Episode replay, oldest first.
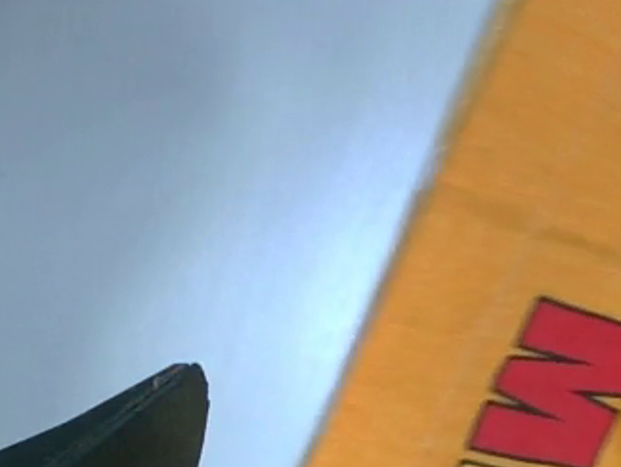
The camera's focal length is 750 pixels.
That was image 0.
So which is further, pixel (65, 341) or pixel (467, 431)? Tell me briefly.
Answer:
For pixel (65, 341) versus pixel (467, 431), the deeper object is pixel (467, 431).
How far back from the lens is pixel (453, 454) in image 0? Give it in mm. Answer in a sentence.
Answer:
The camera sees pixel (453, 454) in image 0 at a depth of 314 millimetres.
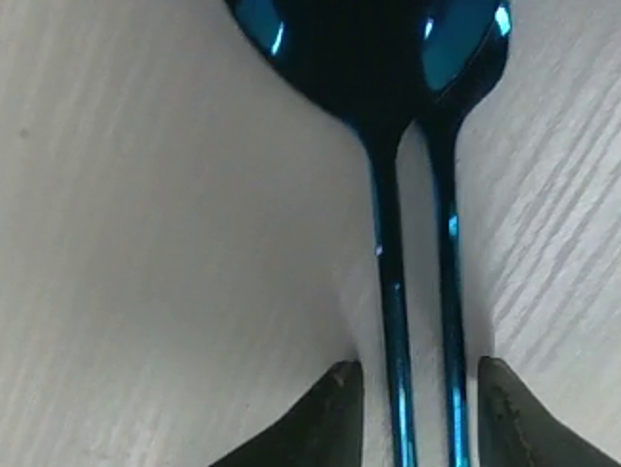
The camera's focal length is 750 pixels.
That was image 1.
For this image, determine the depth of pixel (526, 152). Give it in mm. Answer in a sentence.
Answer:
In this image, the depth of pixel (526, 152) is roughly 124 millimetres.
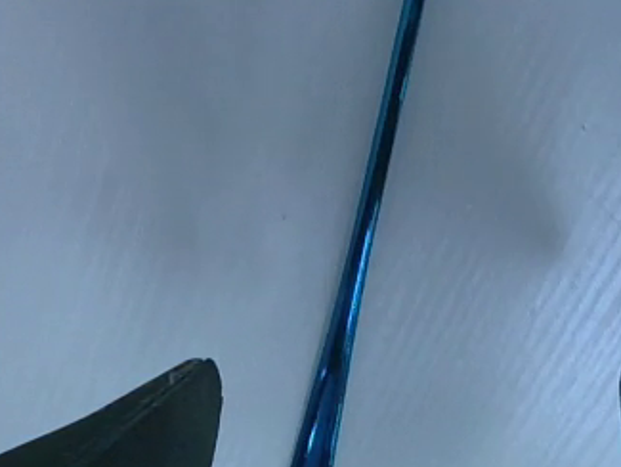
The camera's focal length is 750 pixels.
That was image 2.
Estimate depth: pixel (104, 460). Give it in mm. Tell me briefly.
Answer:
The picture puts pixel (104, 460) at a depth of 100 millimetres.
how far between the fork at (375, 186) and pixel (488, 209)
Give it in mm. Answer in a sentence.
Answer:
A straight line from the fork at (375, 186) to pixel (488, 209) would be 26 millimetres long.
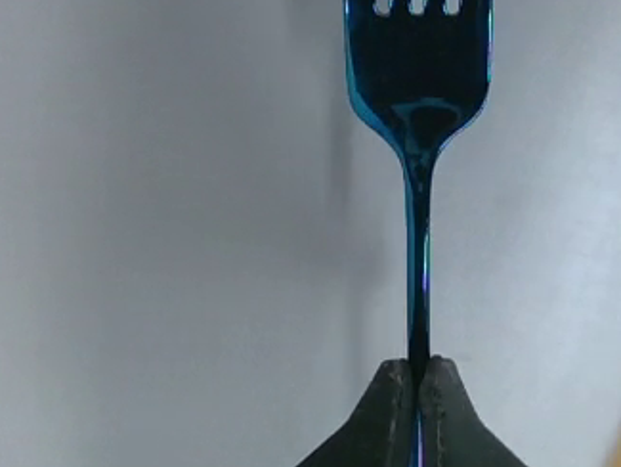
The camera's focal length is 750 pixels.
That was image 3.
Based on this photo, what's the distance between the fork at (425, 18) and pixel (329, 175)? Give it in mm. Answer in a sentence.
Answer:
Between the fork at (425, 18) and pixel (329, 175), the distance is 43 millimetres.
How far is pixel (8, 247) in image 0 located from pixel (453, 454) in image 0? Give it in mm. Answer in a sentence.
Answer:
Pixel (453, 454) in image 0 lies at a distance from pixel (8, 247) in image 0 of about 192 millimetres.
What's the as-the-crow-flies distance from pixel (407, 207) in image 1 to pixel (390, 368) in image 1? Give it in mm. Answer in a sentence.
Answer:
A string stretched from pixel (407, 207) in image 1 to pixel (390, 368) in image 1 would measure 35 millimetres.
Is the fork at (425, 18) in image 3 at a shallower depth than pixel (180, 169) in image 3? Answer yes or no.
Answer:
Yes.
